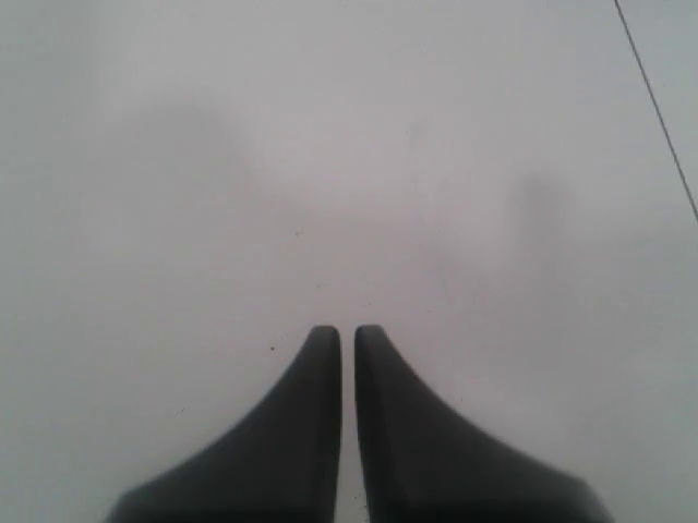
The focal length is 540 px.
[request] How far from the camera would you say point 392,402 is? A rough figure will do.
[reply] 8 cm.
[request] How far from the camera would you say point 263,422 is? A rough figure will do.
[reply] 7 cm.
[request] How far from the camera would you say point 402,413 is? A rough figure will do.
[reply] 8 cm.
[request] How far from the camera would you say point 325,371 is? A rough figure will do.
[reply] 9 cm.
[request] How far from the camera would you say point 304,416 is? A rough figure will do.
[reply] 8 cm.
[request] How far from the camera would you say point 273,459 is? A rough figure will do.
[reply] 6 cm.
